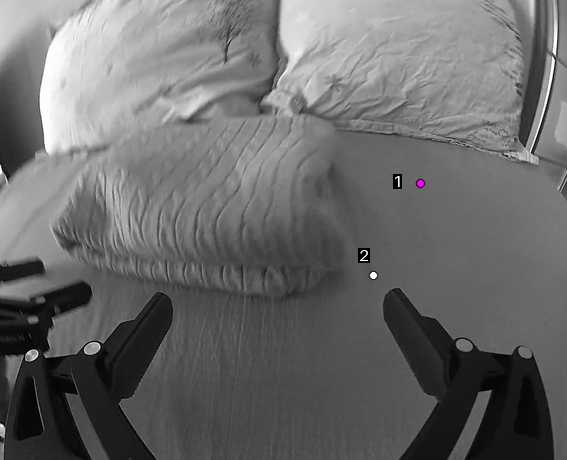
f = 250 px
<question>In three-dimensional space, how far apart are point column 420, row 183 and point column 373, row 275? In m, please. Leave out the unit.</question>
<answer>0.118</answer>
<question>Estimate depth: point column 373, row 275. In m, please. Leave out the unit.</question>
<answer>0.129</answer>
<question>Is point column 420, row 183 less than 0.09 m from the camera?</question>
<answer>No.</answer>
